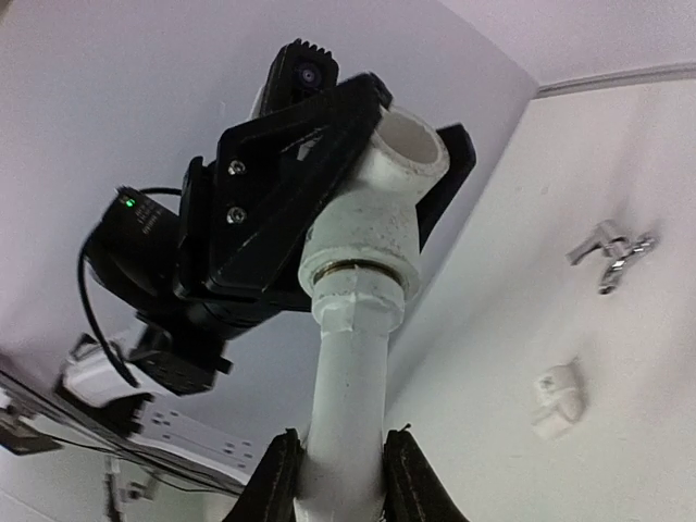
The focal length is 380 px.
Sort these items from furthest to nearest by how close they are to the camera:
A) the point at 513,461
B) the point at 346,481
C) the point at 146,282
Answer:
the point at 513,461 → the point at 146,282 → the point at 346,481

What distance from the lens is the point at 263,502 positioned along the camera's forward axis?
0.062 meters

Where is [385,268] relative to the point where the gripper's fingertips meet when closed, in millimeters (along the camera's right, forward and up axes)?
(11, 16, 49)

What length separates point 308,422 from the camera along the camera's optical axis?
71.1 centimetres

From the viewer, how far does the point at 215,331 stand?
0.233m

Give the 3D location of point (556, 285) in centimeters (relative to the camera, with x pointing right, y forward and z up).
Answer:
(25.9, 39.8, -2.8)

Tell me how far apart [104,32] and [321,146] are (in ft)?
2.076

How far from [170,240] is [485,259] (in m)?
0.479

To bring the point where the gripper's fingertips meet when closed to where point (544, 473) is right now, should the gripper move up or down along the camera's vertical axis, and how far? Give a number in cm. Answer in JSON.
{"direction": "down", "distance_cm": 15.4}

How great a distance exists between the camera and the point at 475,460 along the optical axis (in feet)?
1.226

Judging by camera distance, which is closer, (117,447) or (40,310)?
(40,310)

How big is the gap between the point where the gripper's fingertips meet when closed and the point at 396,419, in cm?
50.8

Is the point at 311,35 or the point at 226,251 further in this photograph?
the point at 311,35

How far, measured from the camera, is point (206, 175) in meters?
0.163

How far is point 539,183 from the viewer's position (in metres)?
0.508

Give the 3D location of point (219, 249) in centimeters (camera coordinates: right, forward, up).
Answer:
(-4.4, 13.3, 0.4)

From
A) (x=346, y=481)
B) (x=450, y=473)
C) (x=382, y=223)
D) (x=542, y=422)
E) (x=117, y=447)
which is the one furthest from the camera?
(x=117, y=447)

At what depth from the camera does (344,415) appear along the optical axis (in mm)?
85

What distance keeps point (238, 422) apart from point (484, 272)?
1.765ft

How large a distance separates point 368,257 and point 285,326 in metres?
0.564

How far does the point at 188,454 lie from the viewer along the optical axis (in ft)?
1.371

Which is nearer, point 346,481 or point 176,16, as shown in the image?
point 346,481

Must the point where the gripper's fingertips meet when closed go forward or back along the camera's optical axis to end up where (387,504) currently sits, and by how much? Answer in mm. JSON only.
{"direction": "back", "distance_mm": 25}

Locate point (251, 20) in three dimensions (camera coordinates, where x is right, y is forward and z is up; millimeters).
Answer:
(-145, 515, 395)

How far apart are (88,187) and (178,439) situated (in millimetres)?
429

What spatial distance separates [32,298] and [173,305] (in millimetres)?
576

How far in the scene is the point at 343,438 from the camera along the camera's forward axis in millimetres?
81
